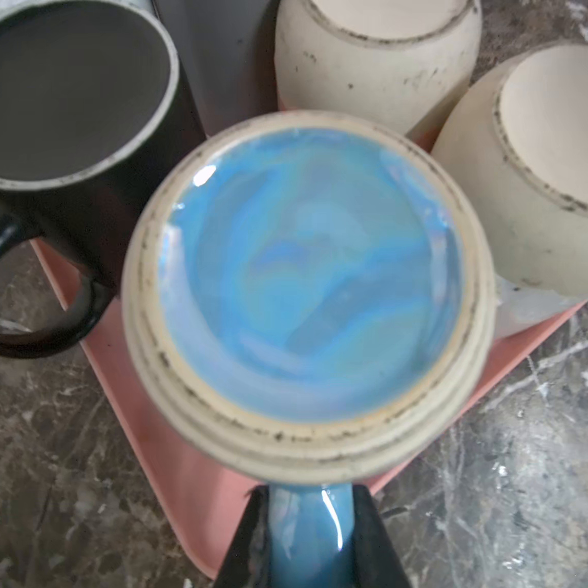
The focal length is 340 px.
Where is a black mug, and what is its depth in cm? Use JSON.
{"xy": [62, 116], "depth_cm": 10.8}
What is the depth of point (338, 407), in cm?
6.5
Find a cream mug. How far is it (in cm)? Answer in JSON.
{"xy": [376, 60], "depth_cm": 12.1}
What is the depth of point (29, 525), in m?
0.160
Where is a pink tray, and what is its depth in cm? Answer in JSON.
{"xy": [202, 494], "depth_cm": 16.1}
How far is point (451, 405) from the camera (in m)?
0.066
